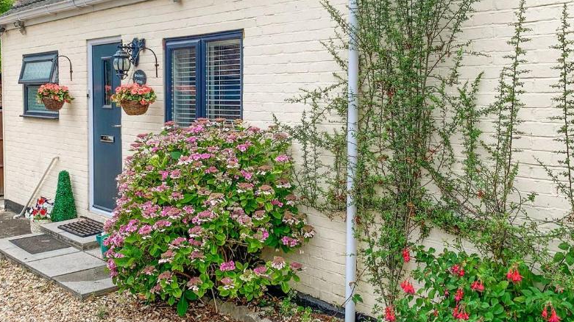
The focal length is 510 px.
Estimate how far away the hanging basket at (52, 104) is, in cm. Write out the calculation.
Edges: (40, 100), (64, 104)
True size ≈ 33.8 cm
Size in the image = sqrt((64 - 40)^2 + (104 - 100)^2) = 24 px
Distance from the camera = focal length * true size / size in the image = 510 * 33.8 / 24 = 718.2 cm
